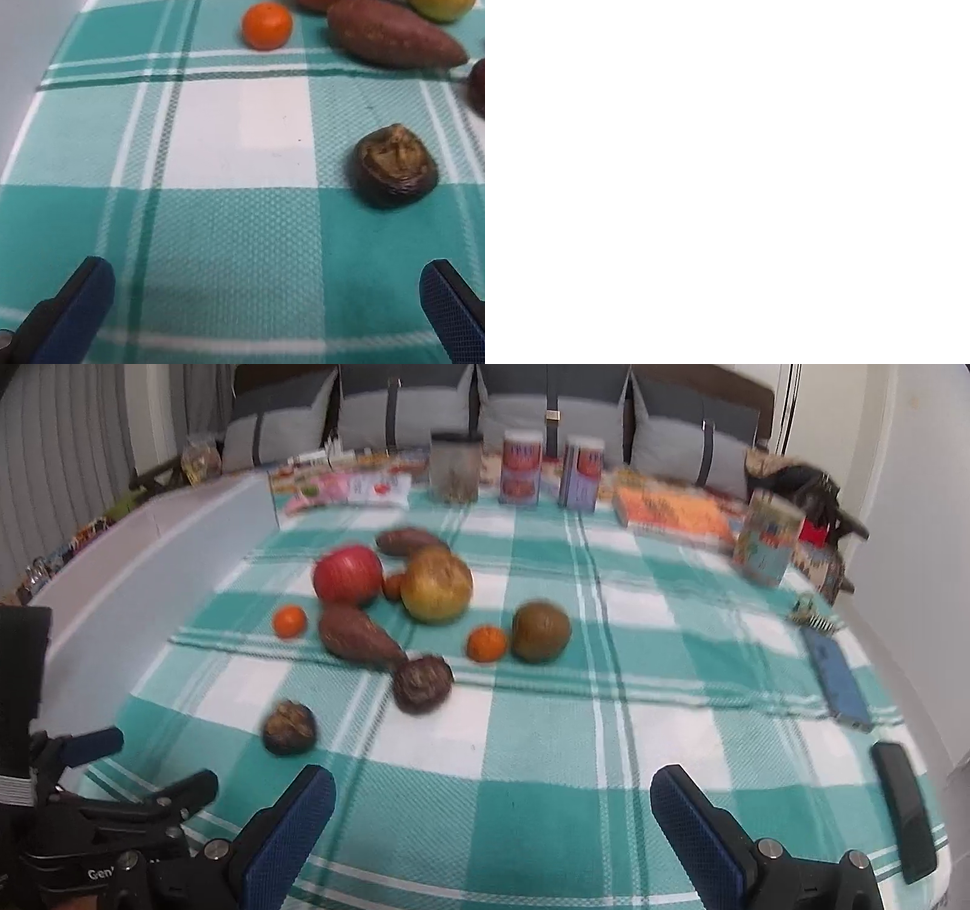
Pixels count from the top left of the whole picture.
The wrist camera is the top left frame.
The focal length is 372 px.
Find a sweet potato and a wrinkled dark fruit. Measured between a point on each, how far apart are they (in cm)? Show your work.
Sweet potato: pixel (393, 33), depth ≈ 19.7 cm
Wrinkled dark fruit: pixel (394, 168), depth ≈ 15.3 cm
Difference in the image plane ≈ 7.8 cm
Depth difference = 19.7 − 15.3 = 4.4 cm
Distance = √(difference in the image plane² + depth difference²) = √(7.8² + 4.4²) = 9.0 cm
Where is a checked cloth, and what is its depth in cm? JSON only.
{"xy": [246, 239], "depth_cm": 16.0}
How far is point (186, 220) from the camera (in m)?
0.17
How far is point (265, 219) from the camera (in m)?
0.17
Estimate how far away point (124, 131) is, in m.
0.20
